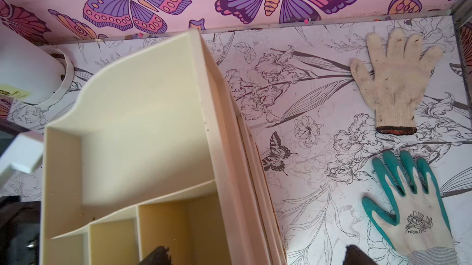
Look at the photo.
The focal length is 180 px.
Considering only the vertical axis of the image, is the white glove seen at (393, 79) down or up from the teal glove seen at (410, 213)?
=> up
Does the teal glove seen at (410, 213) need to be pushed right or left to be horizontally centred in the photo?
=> left
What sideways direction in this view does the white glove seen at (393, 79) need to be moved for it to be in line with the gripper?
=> left
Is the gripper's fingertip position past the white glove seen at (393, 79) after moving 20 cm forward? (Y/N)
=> N.
